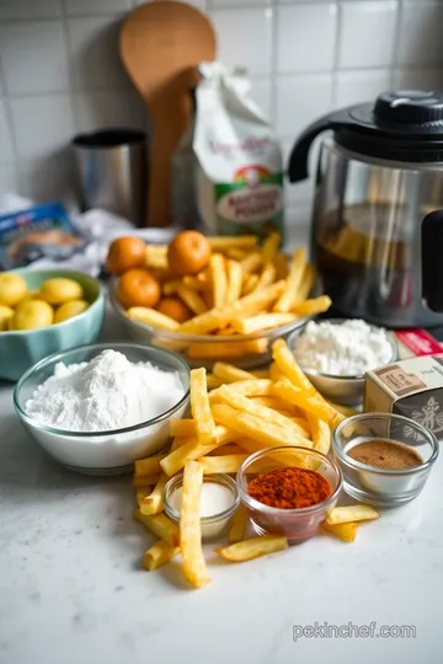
distance from the small glass bowl of cornstarch at (342, 355) to the french fry at (192, 526) is roughly 25.7 cm
distance from the spot at (231, 107) to the spot at (294, 65) is roughly 11.3 cm
distance from the spot at (91, 81) to the spot at (415, 303) is roughly 49.3 cm
Measured from the camera, the spot at (294, 65) is 124.2 cm away.
Looking through the camera, the spot at (231, 107) is about 118.7 cm away.
The french fry at (192, 526) sits 78.2 cm from the camera.
